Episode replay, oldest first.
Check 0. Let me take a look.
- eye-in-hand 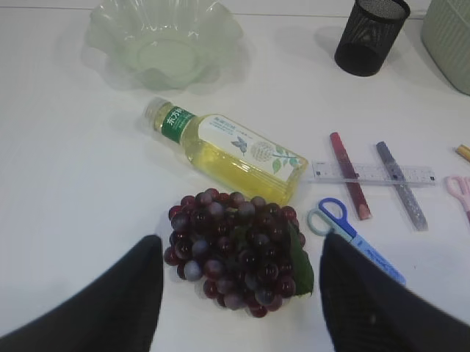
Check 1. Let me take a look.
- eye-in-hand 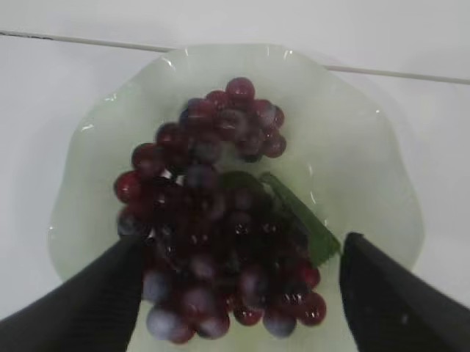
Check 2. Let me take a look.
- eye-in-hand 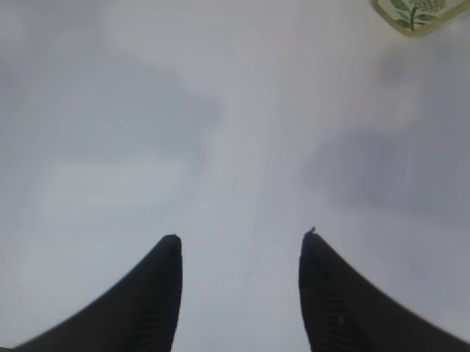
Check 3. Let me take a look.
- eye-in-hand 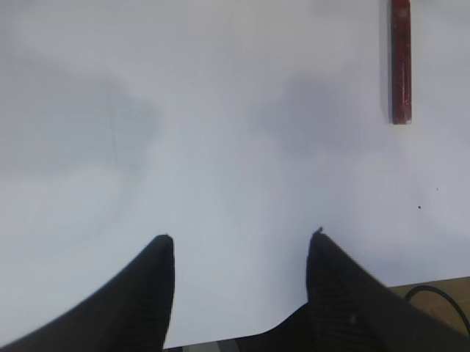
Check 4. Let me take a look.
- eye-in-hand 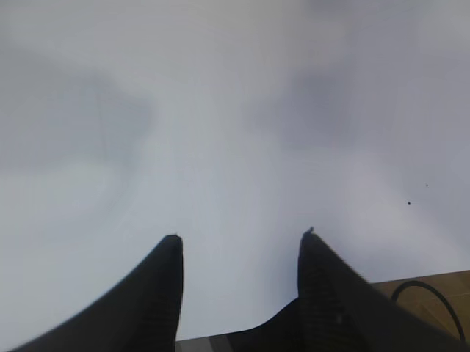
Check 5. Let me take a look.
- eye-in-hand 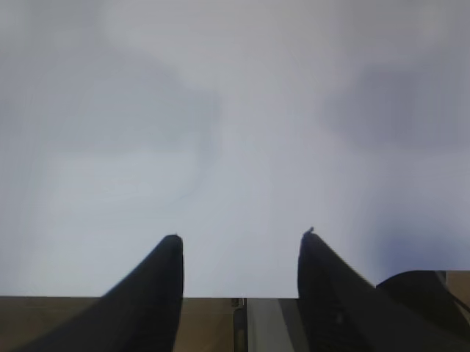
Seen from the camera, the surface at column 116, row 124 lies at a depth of 278 mm.
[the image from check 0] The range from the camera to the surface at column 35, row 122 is 463 mm.
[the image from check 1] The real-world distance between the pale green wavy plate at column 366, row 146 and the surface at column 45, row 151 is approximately 253 mm.
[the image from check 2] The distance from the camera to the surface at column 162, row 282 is 92 mm.
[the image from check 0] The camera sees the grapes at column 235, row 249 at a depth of 344 mm.
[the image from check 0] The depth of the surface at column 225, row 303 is 336 mm.
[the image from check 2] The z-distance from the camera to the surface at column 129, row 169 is 270 mm.
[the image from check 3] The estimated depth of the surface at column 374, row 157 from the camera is 306 mm.
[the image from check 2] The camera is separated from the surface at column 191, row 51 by 271 mm.
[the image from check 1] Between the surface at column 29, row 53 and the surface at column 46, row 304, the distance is 295 mm.
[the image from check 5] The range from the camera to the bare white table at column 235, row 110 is 278 mm.
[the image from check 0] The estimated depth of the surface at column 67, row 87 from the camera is 505 mm.
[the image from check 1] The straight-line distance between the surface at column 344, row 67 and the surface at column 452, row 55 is 94 mm.
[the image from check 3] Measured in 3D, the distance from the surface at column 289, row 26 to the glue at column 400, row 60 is 95 mm.
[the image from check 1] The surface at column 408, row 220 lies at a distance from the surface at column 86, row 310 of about 256 mm.
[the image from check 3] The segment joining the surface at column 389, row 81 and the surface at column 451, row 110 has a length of 66 mm.
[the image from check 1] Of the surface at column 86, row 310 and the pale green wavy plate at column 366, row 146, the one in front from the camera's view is the surface at column 86, row 310.
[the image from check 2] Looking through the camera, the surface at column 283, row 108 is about 278 mm away.
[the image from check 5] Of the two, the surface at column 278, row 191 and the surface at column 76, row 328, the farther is the surface at column 278, row 191.
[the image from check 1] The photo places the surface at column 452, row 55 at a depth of 313 mm.
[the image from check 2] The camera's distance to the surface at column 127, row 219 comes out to 271 mm.
